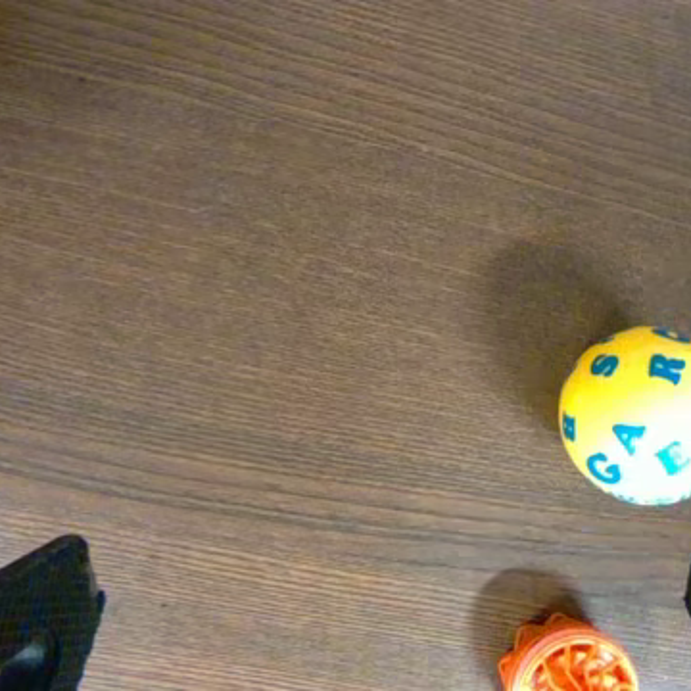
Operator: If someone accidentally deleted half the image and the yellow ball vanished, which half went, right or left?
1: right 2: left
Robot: 1
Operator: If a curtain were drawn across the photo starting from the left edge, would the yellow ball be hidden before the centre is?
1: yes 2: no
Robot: 2
